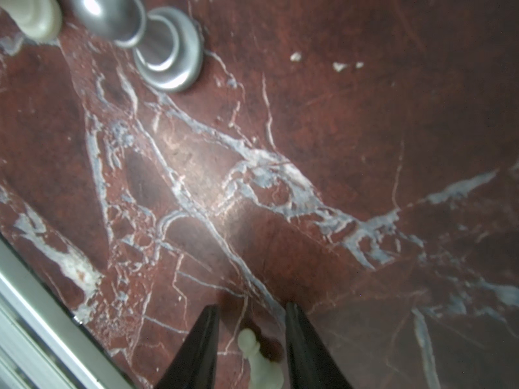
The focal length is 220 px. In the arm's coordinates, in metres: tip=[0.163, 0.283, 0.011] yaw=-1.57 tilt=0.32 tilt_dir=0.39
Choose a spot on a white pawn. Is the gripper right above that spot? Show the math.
White pawn: at (259, 356)
Spot straight below the gripper: (252, 308)
Error right in the image ≈ 0.003 m
Error up in the image ≈ -0.024 m
Image right, in the arm's axes = (cos(yaw), sin(yaw)) = (cos(-1.57), sin(-1.57)) = (0.001, -1.000)
Image up, in the arm's axes = (-sin(yaw), cos(yaw)) = (1.000, 0.001)
Move = error right × image right + error up × image up = 0.003 × (0.001, -1.000) + (-0.024) × (1.000, 0.001) = (-0.024, -0.003) m
New position = tip + move = (0.163, 0.283) + (-0.024, -0.003) = (0.139, 0.280) m
Distance to move = √((-0.024)² + (-0.003)²) = 0.024 m
Lined up (within 0.02 m)? 0.024 ≥ 0.02, so no
